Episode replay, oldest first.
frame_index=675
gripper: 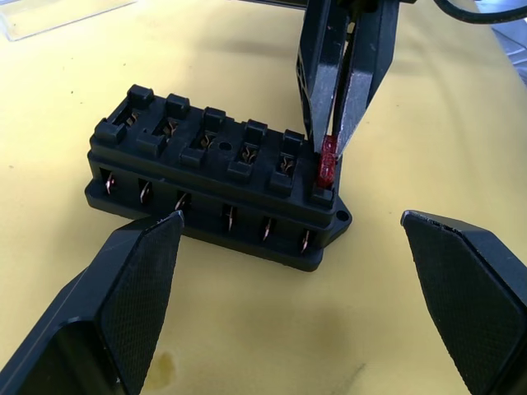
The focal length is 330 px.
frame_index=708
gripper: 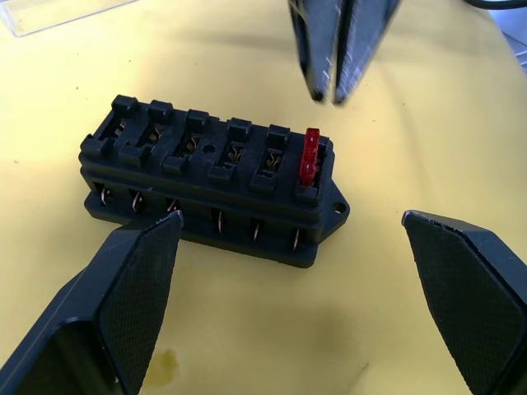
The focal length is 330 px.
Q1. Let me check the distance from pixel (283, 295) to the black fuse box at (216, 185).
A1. 0.047 m

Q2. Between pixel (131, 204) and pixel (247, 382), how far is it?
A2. 0.077 m

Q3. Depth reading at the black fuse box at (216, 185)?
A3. 0.115 m

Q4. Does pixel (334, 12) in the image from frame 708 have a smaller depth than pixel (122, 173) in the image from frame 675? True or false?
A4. true

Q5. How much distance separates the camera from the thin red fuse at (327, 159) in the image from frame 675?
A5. 0.119 m

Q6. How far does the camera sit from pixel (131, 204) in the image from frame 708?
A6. 0.129 m

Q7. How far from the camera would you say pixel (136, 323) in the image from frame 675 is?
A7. 0.068 m

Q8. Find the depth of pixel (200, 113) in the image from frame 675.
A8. 0.136 m

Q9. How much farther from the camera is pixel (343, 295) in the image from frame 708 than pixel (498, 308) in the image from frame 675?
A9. 0.059 m

